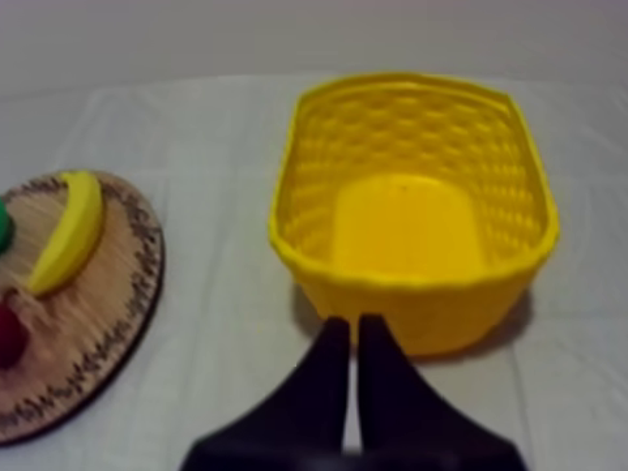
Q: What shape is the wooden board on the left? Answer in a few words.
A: Round, like a disc
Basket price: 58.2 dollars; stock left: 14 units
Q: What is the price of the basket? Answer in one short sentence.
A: The basket costs 58.2 dollars.
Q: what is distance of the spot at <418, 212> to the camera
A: 44.4 centimetres
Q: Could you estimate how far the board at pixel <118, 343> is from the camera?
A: 36.1 centimetres
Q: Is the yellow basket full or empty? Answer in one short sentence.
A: The yellow basket is empty.
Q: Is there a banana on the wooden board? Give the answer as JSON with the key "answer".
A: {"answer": "yes"}
